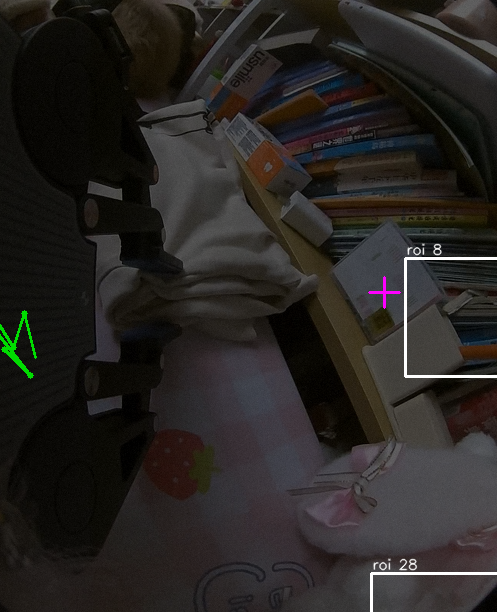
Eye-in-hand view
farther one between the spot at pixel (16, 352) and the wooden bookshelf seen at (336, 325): The wooden bookshelf seen at (336, 325)
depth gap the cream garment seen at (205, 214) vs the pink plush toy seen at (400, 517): 114 mm
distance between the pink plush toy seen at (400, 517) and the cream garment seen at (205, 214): 221 mm
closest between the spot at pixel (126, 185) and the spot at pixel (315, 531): The spot at pixel (126, 185)
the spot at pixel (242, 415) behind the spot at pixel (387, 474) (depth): 48 mm
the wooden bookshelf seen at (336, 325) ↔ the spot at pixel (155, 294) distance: 142 mm
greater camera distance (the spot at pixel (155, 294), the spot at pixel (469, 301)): The spot at pixel (469, 301)
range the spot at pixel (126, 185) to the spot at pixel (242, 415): 139 mm
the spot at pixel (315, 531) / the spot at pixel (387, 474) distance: 47 mm
